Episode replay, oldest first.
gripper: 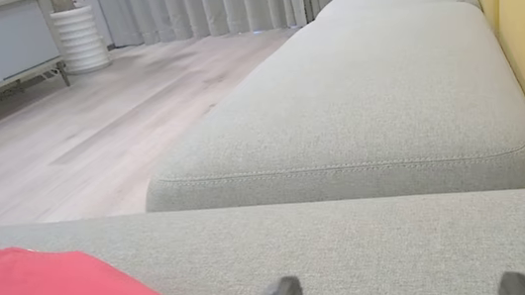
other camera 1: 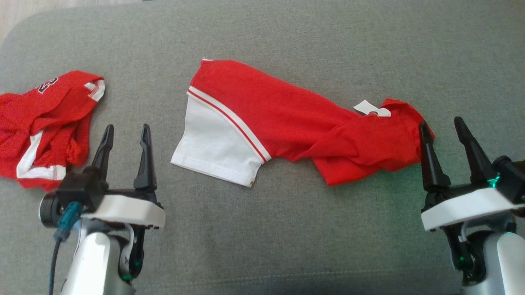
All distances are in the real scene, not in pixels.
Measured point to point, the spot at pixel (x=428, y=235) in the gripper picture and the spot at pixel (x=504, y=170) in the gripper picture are 11 inches apart.
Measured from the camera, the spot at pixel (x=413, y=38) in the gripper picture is 41 inches away.
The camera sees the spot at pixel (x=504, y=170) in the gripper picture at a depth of 22 inches.
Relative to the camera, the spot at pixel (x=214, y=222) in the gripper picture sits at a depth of 19 inches.
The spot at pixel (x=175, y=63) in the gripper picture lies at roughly 133 inches from the camera.
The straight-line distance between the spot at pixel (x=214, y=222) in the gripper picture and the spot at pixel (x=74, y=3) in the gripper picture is 139 inches.
